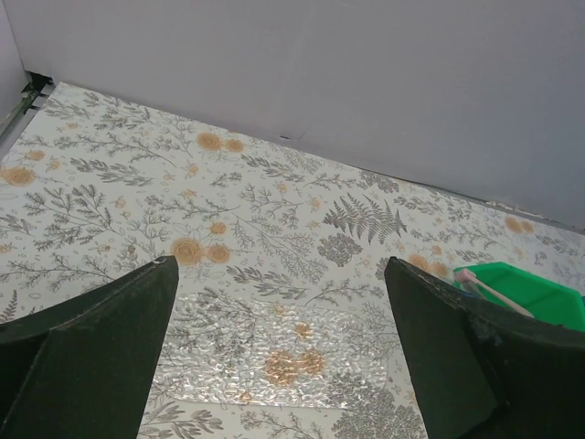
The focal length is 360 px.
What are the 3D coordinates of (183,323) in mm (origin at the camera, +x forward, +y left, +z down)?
(402, 115, 113)

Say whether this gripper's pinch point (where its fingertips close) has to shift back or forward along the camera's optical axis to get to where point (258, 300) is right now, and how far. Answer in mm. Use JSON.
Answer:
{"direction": "forward", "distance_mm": 298}

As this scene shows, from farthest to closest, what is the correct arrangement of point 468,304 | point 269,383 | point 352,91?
1. point 352,91
2. point 269,383
3. point 468,304

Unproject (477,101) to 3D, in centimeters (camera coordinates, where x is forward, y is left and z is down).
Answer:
(57.0, -30.9, -19.5)

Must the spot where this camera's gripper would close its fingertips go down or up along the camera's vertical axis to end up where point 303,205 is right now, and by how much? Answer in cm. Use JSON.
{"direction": "up", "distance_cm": 4.5}

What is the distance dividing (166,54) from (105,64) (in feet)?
0.32

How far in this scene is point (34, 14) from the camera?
47.2 cm

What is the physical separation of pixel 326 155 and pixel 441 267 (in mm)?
274

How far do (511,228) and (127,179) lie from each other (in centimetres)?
70.2

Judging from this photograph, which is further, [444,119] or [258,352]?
[444,119]

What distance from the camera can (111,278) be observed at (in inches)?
15.93

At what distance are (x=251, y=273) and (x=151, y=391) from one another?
177 millimetres

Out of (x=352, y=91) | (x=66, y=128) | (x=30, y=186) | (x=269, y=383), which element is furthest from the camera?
(x=352, y=91)

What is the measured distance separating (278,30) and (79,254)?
384mm

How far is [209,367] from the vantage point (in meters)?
0.39

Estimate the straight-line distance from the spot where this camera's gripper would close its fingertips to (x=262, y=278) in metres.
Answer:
0.32

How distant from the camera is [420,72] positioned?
534 mm

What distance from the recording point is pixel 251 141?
60.4 cm

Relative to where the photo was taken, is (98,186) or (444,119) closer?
(98,186)

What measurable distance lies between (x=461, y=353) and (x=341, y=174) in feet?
1.82

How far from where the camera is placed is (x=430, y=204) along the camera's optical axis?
66.4 centimetres

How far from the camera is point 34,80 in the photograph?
0.55 metres

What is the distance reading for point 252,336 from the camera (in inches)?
16.53

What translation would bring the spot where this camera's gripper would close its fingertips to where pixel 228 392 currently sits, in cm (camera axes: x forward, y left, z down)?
(22.9, 5.8, 16.2)

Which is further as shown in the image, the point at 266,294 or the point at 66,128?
the point at 66,128

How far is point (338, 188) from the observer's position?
1.994 feet

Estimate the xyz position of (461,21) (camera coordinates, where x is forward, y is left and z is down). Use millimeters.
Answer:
(476, -236, -270)
